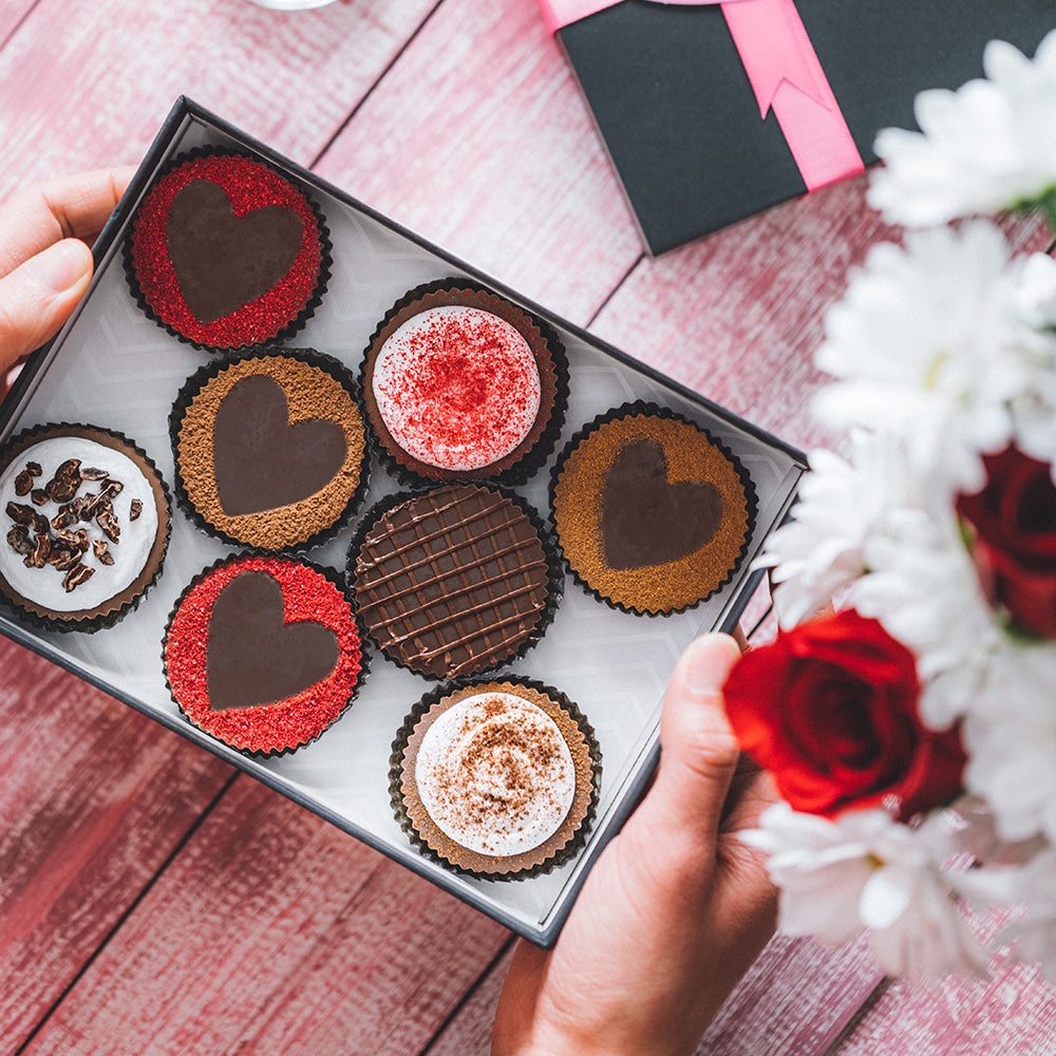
the chocolate lattice cup @ [454, 579] width, estimated (cm):
5
the cup with red powder topping @ [463, 385] width, estimated (cm):
5
the chocolate cup @ [451, 620] span across (cm):
5
Distance (the cup with red powder topping @ [463, 385], the dark brown cupcake liner @ [547, 552]) (cm):
4
